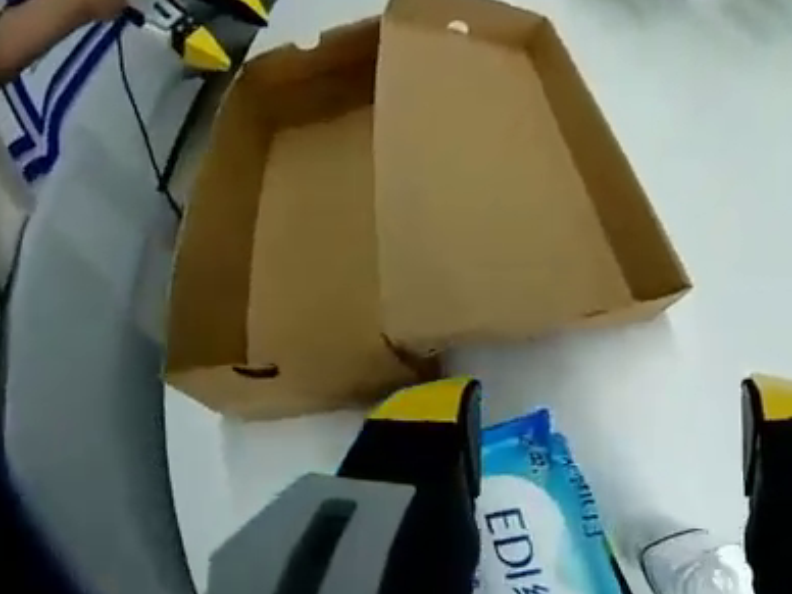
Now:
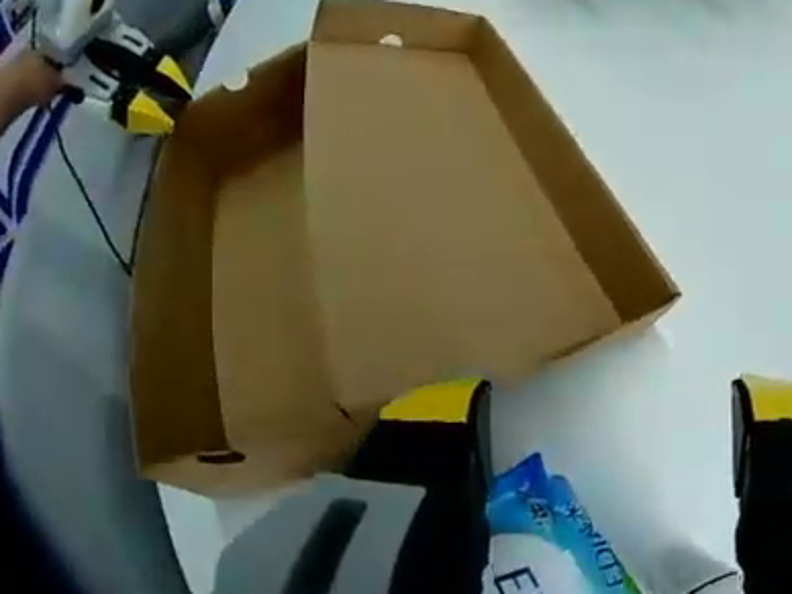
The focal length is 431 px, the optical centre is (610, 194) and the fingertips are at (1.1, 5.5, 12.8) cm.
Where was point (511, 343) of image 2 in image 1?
[538, 306]
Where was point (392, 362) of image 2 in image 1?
[437, 310]
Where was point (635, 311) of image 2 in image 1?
[648, 294]
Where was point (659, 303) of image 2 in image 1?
[671, 291]
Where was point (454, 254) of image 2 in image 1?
[499, 223]
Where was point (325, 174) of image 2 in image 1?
[391, 142]
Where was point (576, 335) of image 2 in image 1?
[594, 305]
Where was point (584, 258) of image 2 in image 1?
[610, 242]
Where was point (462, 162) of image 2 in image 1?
[514, 146]
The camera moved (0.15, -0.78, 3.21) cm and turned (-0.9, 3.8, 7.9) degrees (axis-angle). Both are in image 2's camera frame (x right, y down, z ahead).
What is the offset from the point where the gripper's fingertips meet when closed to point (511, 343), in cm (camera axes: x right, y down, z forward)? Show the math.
In image 1: (538, 306)
Lens distortion: too large to triangulate
Depth by eye ≈ 18.2 cm
Right of the camera ≈ -4.5 cm
Down from the camera ≈ 6.7 cm
From the fingertips = (right, down, depth) − fingertips = (-4.5, 6.7, 18.2) − (1.1, 5.5, 12.8) = (-5.6, 1.2, 5.4) cm
Would closing now pinch that exact spot? no
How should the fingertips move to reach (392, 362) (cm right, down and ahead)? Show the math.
In image 1: (437, 310)
Lens distortion: too large to triangulate
Depth by eye ≈ 14.5 cm
Right of the camera ≈ -8.6 cm
Down from the camera ≈ 6.6 cm
From the fingertips = (right, down, depth) − fingertips = (-8.6, 6.6, 14.5) − (1.1, 5.5, 12.8) = (-9.7, 1.1, 1.7) cm
Would closing now pinch that exact spot? no
